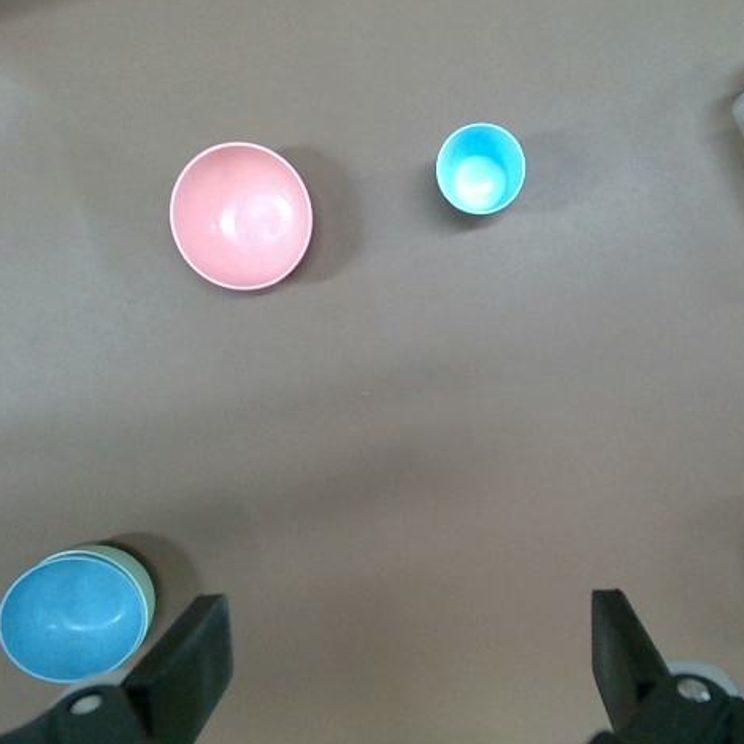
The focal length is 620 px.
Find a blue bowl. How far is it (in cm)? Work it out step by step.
Pixel: (479, 162)
Endpoints: (480, 124), (480, 214)
Size in pixels = 214 - 124 = 90 px
Physical size ≈ 8.3 cm
Distance = focal length · physical size / size in pixels = 620 · 8.3 / 90 = 57.2 cm
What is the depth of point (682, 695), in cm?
10.2
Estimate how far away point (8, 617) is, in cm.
60.8
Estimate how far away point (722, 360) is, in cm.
62.7
